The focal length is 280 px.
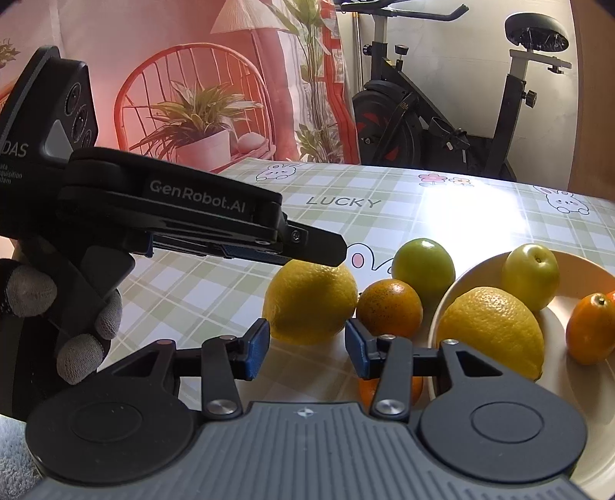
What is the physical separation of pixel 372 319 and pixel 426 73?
134.3 centimetres

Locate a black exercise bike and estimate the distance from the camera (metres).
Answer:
[441, 127], 0.720 metres

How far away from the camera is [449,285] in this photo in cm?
17.1

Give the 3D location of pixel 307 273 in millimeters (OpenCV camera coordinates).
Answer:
(2, 11, 164)

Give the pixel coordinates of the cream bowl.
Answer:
(446, 303)

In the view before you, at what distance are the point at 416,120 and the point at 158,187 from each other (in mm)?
1110

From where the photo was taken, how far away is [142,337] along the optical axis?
0.217m

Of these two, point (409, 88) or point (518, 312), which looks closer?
point (518, 312)

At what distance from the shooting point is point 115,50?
0.389m

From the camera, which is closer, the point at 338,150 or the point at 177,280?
the point at 177,280

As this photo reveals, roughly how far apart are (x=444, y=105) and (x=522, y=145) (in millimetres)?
398

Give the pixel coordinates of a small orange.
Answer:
[590,327]

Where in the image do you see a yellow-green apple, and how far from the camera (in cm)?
(532, 275), 13.7 cm

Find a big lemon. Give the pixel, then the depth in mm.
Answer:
[311, 302], 158 mm

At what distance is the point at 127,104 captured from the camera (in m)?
0.464

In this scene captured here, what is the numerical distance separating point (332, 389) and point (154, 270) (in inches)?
9.60

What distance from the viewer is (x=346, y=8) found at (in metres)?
0.690

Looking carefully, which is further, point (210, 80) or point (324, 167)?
point (210, 80)

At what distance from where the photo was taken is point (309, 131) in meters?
0.908

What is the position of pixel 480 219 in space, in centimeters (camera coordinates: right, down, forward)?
(18.5, -3.6, 26.1)

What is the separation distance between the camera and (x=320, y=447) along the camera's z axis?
0.147 feet

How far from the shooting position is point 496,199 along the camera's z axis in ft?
0.938

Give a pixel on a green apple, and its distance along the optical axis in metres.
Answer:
[423, 269], 0.173 metres
